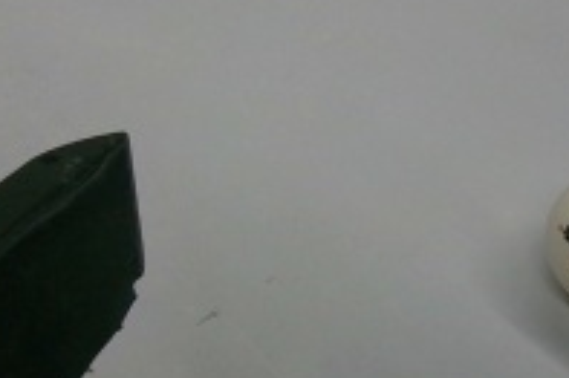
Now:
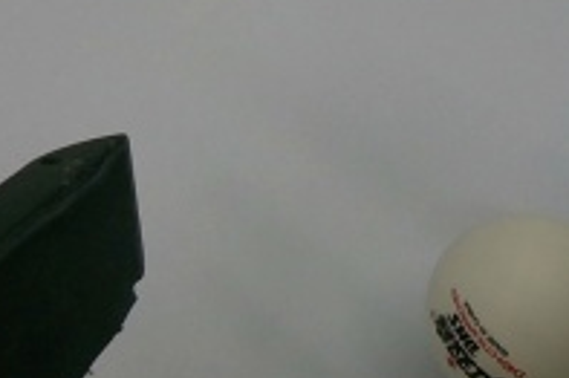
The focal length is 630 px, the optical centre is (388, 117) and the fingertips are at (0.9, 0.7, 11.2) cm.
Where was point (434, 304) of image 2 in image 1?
[560, 221]
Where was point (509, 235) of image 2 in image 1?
out of view
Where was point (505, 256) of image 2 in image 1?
out of view
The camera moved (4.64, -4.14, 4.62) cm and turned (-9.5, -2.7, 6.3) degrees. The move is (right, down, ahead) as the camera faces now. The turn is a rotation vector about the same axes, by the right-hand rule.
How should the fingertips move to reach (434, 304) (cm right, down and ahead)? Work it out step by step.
Match in image 1: (560, 221)
Lens distortion: small
Without the rotation = (560, 221) rotated by (9.5, 2.7, -6.3) degrees = (595, 95)
Parallax in y = 95 - 304 = -209 px
Pixels from centre = 95 - 117 = -22 px
Depth = (focal length · move down - pixels from centre · move ahead) / parallax = (630 · (-4.14) - (-22) · 4.62) / (-209) = (-2608.2 - (-101.64)) / (-209) = -2506.56 / (-209) = 12.0 cm
Right of the camera = (x - centre x) · depth / focal length = (434 - 388) · 12.0 / 630 = 0.9 cm
Down from the camera = (y - centre y) · depth / focal length = (304 - 117) · 12.0 / 630 = 3.6 cm
Offset = (right, down, depth) - fingertips = (0.9, 3.6, 12.0) - (0.9, 0.7, 11.2) = (0.0, 2.9, 0.8) cm
Would the fingertips close on that exact spot? no
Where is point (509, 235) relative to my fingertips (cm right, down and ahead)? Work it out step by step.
Match in image 1: out of view, so can't triangulate
Depth ≈ 12.0 cm
Right of the camera = (x - centre x) · depth / focal length = (509 - 388) · 12.0 / 630 = 2.3 cm
Down from the camera = (y - centre y) · depth / focal length = (235 - 117) · 12.0 / 630 = 2.2 cm
Offset = (right, down, depth) - fingertips = (2.3, 2.2, 12.0) - (0.9, 0.7, 11.2) = (1.4, 1.5, 0.8) cm
Would the fingertips close on that exact spot? maybe
